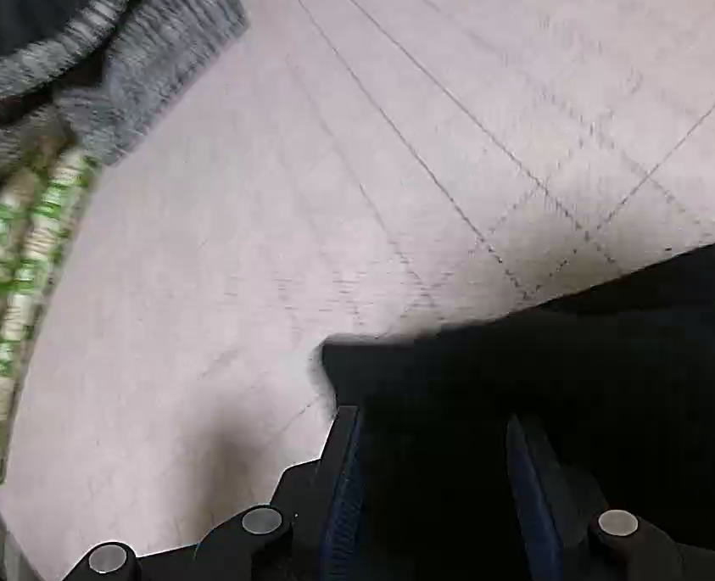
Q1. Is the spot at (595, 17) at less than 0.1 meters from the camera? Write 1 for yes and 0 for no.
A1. 0

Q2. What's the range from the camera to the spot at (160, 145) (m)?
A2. Estimated at 0.523 meters.

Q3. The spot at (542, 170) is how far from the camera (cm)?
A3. It's roughly 22.3 centimeters from the lens.

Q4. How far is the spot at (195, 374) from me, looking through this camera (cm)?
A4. The depth is 33.5 centimeters.

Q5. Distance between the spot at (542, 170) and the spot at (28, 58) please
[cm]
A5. Just about 57.0 centimeters.

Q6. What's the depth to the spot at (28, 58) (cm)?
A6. I'd say 47.0 centimeters.

